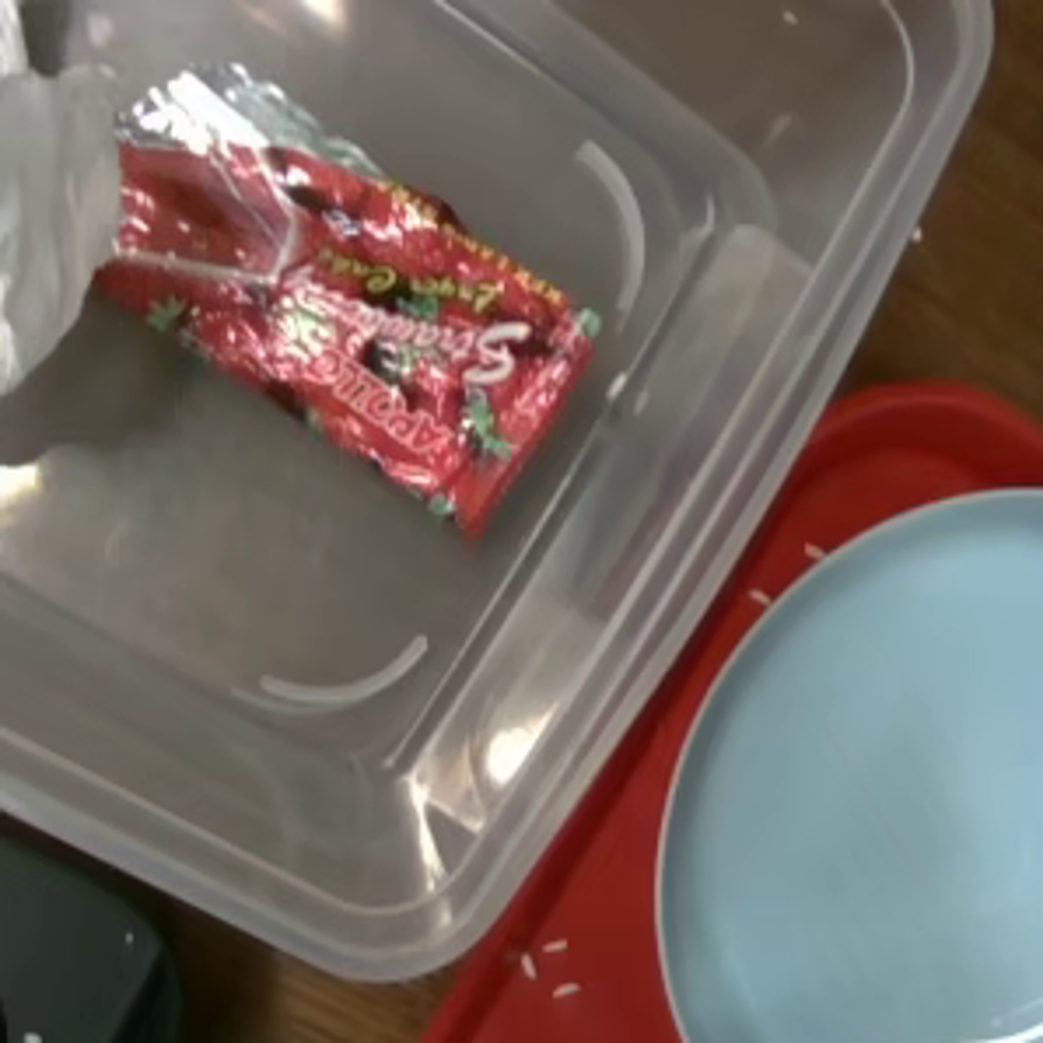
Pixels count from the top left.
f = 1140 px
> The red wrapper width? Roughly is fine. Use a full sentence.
The real width of the red wrapper is roughly 50mm.
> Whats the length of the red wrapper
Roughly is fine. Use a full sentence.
From one end to the other, the red wrapper is roughly 99mm.
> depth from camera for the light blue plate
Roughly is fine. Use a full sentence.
Seen from the camera, the light blue plate lies at a depth of 294mm.
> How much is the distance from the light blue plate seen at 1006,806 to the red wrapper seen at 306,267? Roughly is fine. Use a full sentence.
The vector from the light blue plate seen at 1006,806 to the red wrapper seen at 306,267 has a length of 215mm.
